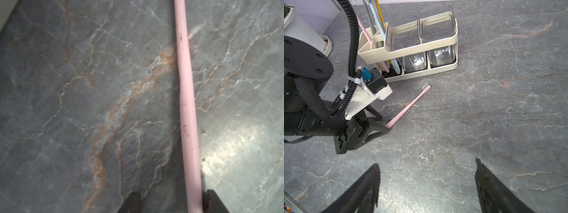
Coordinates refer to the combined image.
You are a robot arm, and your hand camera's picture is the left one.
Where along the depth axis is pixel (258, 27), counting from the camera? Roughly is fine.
Roughly 8 centimeters from the viewpoint.
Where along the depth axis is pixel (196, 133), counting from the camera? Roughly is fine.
Approximately 9 centimeters.
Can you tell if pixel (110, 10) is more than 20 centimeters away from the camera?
No
